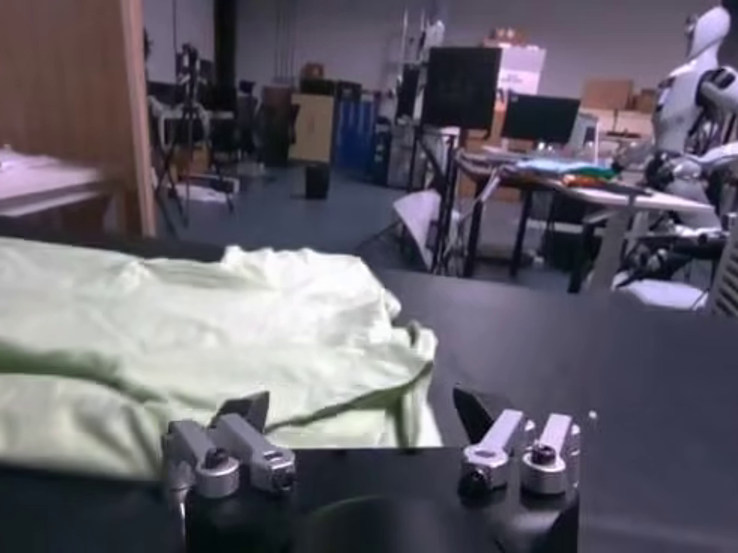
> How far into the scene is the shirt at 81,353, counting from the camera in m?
0.313 m.
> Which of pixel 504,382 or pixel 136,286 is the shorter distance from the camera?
Pixel 504,382.
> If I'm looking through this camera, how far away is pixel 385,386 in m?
0.322 m.
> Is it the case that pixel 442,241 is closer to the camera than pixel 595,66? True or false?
True.
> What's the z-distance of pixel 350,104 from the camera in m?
7.538 m.
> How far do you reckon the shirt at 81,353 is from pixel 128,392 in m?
0.051 m.
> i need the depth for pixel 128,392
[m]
0.293 m.
